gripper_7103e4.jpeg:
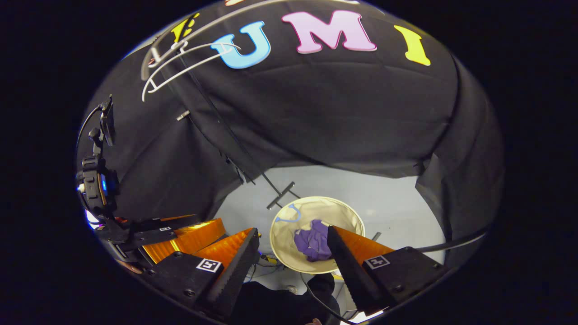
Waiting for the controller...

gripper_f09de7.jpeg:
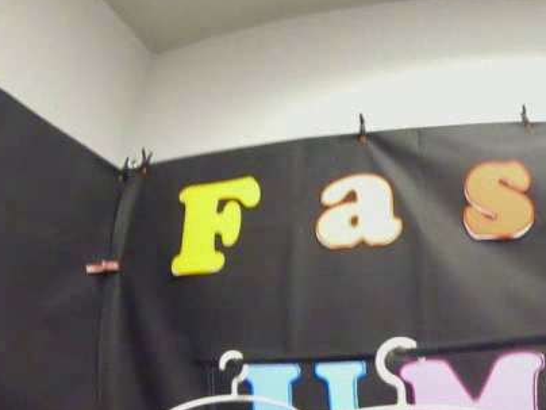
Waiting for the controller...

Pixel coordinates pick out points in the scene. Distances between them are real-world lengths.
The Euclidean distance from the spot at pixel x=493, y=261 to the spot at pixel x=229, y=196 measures 78.0 centimeters.
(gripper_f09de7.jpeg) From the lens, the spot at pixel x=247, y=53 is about 230.5 centimeters away.
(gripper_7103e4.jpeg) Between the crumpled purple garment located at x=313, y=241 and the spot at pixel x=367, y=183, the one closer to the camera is the crumpled purple garment located at x=313, y=241.
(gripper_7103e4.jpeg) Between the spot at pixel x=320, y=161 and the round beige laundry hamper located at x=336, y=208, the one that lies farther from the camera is the spot at pixel x=320, y=161.
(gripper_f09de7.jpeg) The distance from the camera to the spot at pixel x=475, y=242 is 101.0 centimeters.
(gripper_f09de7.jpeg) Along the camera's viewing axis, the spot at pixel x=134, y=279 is 124.1 centimeters out.
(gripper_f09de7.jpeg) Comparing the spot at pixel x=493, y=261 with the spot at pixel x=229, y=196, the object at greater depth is the spot at pixel x=229, y=196.
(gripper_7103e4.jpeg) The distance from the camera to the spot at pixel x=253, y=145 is 105.4 centimeters.
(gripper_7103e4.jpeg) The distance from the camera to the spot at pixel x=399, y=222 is 63.3 centimeters.
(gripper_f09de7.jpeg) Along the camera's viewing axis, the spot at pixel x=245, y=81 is 215.9 centimeters out.
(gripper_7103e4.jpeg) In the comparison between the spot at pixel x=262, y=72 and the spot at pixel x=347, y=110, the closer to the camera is the spot at pixel x=262, y=72.
